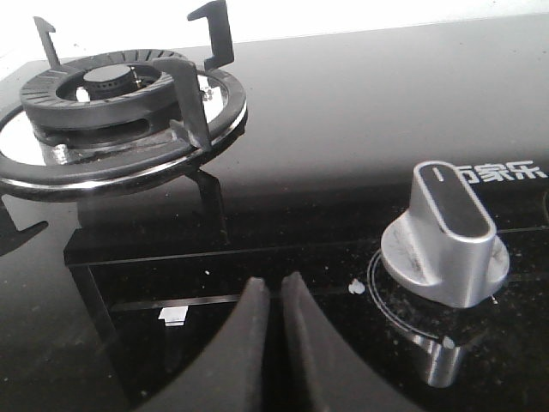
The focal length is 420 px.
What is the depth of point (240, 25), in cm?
56.1
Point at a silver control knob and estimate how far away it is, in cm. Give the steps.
Location: (443, 251)
Endpoints: (424, 297), (474, 193)
Apparent span = √((474 - 424)² + (297 - 193)²) = 115 px
True span ≈ 4.0 cm
Depth = focal length · true span / apparent span = 420 · 4.0 / 115 = 14.6 cm
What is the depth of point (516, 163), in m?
0.243
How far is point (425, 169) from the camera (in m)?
0.158
